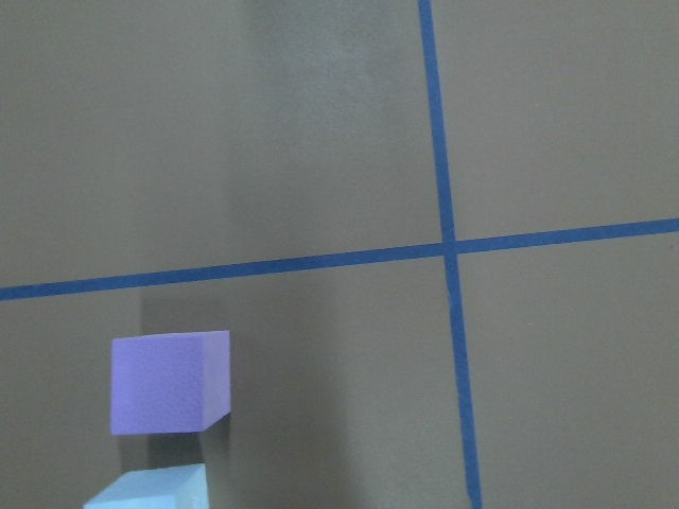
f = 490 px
what is distance of the purple block seen at [170, 382] to the camera
Report lengths in millimetres. Just the number. -> 311
Where along the depth axis is point [306, 310], counting from the camera? Report lengths in millimetres. Just the number. -> 373
Estimate how far from the lens point [18, 362] is. Report lengths in millimetres. Just the number. -> 378
What's the distance from my viewpoint to point [673, 242]? Report lengths in millimetres. Just the number. -> 366
